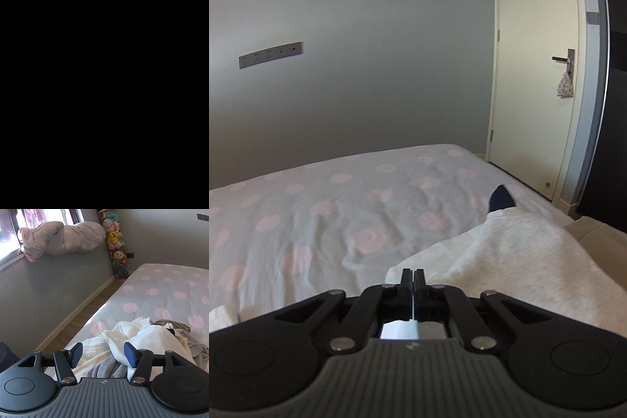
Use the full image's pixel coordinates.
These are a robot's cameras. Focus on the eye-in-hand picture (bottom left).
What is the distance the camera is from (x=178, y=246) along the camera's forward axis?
1221 millimetres

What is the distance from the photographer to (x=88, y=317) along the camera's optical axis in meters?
1.281

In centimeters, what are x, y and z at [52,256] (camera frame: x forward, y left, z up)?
(96.1, 48.3, 53.2)

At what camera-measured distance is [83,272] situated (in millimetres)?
1342

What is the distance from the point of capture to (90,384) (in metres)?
0.056

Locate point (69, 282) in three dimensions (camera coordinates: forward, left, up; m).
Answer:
(1.202, 0.366, 0.330)

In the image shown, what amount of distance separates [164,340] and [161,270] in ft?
2.456

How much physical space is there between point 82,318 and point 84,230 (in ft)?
3.242

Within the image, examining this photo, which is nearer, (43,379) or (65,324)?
(43,379)

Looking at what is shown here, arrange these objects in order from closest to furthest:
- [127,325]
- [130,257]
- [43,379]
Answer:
1. [43,379]
2. [127,325]
3. [130,257]

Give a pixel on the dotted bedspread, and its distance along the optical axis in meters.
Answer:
(175, 289), 0.551 meters

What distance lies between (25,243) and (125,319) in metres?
0.824

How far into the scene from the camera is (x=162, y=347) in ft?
0.678

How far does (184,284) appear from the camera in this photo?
56.4 cm

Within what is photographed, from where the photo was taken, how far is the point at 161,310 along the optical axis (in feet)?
1.516

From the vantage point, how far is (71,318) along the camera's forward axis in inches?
51.58

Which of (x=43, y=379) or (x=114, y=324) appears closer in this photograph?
(x=43, y=379)

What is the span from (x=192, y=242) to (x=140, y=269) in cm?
108.1
